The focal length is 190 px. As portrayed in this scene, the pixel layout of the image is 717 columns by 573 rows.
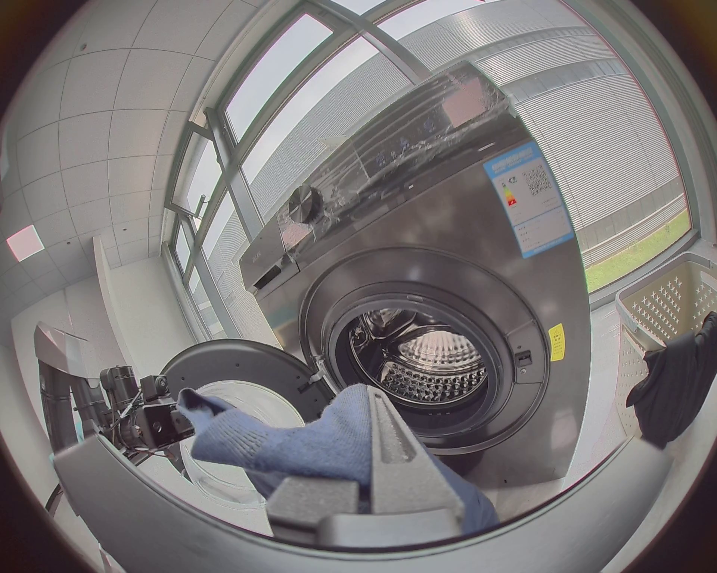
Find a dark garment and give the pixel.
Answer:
(676, 388)

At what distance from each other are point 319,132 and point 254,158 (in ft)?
2.353

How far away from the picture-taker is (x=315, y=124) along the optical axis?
1.009 m

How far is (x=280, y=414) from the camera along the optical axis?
0.335m

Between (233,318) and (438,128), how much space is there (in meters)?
2.865

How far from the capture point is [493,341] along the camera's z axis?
222 millimetres

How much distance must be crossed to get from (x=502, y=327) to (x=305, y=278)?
12.29 inches

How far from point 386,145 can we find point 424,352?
0.580 metres

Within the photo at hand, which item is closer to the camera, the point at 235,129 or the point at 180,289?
the point at 235,129

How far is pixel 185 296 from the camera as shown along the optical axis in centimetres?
282.8

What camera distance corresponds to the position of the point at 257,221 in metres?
1.423

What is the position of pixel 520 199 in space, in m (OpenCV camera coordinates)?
(0.166, -0.090, 0.154)

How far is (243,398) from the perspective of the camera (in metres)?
0.315

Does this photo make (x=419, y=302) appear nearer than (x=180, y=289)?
Yes

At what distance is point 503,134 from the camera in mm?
136

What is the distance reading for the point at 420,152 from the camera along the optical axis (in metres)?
0.179

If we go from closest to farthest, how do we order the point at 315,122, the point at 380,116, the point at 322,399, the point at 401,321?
1. the point at 380,116
2. the point at 322,399
3. the point at 401,321
4. the point at 315,122

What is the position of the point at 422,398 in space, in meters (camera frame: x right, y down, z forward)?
(0.158, 0.283, 0.431)
